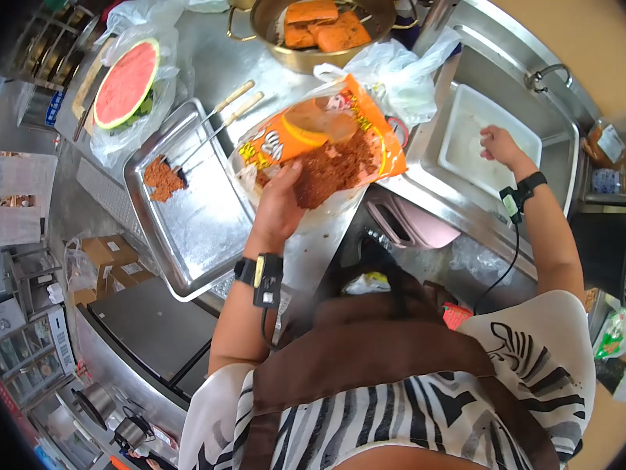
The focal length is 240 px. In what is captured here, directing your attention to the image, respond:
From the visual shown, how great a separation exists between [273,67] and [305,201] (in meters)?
0.332

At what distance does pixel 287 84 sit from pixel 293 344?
48.8 centimetres

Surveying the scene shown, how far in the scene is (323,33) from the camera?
0.368 meters

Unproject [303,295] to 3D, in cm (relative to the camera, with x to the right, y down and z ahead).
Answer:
(-2.0, 12.5, 48.9)

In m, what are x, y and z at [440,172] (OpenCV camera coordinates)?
(0.368, -0.182, 0.613)

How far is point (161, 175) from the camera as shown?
48.0cm

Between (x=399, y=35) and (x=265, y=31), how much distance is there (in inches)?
12.48

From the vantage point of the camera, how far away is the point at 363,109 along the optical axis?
373 millimetres

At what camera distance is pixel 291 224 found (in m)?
0.357

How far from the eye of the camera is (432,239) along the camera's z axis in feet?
2.459

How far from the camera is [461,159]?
0.591 m

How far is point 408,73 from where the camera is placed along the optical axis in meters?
0.351

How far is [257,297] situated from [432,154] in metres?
0.629

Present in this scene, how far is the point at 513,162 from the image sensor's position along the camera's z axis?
0.296 m

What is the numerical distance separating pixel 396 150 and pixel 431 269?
102.9 cm

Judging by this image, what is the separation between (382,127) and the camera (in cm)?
38.8

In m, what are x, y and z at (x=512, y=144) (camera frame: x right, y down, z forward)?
(0.359, -0.161, 0.300)

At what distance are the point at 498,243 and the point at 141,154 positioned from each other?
906 mm
